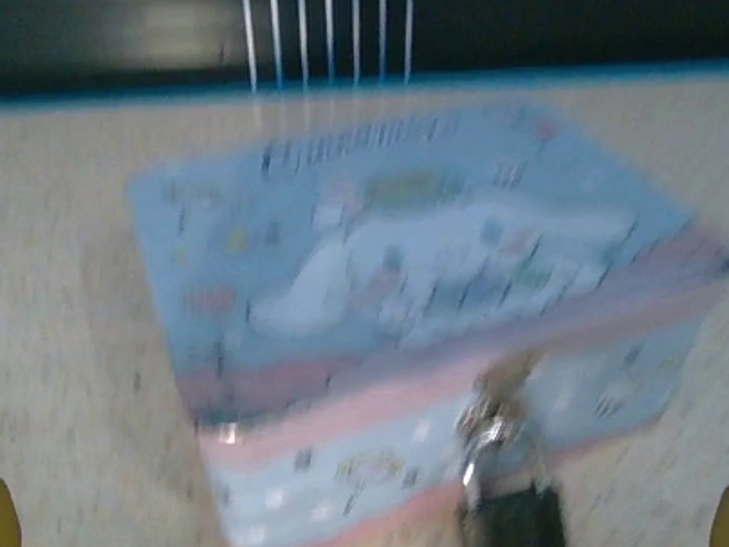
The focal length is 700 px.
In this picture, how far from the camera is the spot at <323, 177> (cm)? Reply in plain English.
The spot at <323, 177> has a depth from the camera of 25.2 centimetres.
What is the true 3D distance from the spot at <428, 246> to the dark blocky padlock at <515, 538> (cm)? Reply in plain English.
Between the spot at <428, 246> and the dark blocky padlock at <515, 538>, the distance is 9.0 centimetres.
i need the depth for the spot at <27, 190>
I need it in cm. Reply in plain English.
The distance between the lens and the spot at <27, 190> is 38.4 centimetres.
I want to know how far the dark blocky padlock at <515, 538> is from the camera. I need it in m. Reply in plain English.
The dark blocky padlock at <515, 538> lies at roughly 0.205 metres from the camera.
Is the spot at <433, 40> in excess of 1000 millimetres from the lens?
no
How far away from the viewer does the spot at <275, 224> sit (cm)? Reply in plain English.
The estimated depth of the spot at <275, 224> from the camera is 23.2 centimetres.
